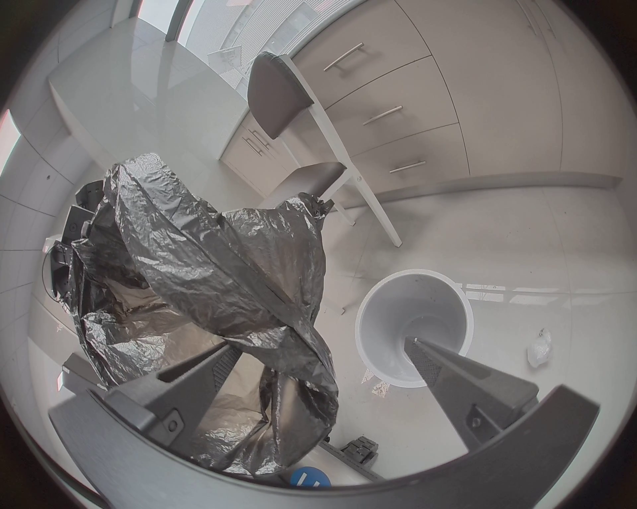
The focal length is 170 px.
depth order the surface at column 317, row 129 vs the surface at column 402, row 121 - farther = The surface at column 317, row 129
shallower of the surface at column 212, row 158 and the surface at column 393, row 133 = The surface at column 393, row 133
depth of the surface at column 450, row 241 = 54.1 cm
